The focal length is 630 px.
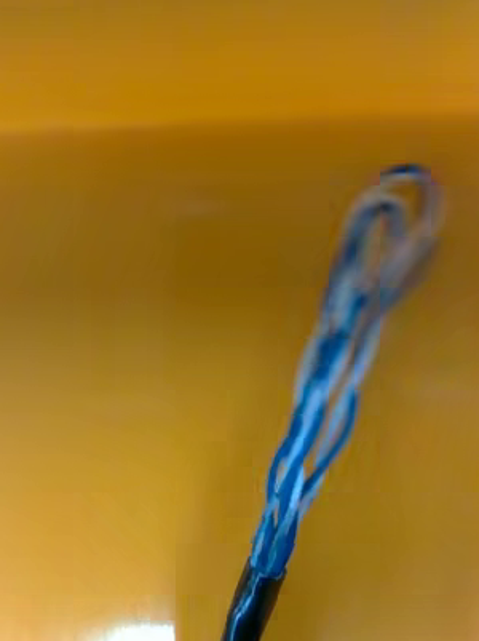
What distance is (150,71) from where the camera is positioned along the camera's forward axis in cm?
9.9

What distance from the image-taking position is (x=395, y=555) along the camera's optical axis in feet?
0.352

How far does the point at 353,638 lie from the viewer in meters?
0.110

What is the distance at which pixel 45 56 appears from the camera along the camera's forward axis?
9.9 cm

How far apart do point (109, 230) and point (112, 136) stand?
14mm

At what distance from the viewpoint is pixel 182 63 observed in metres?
0.099

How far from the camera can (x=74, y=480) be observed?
0.343 ft

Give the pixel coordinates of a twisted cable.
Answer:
(324, 390)

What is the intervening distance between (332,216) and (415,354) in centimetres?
2.6

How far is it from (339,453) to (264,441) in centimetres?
1.3

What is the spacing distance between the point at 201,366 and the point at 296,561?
39 millimetres

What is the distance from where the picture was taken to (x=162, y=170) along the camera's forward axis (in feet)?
0.327

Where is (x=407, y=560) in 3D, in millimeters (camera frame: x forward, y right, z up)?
(108, 30, -42)

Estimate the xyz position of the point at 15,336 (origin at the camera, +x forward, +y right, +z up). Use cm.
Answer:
(10.1, -3.6, -0.3)

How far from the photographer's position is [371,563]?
0.108 m
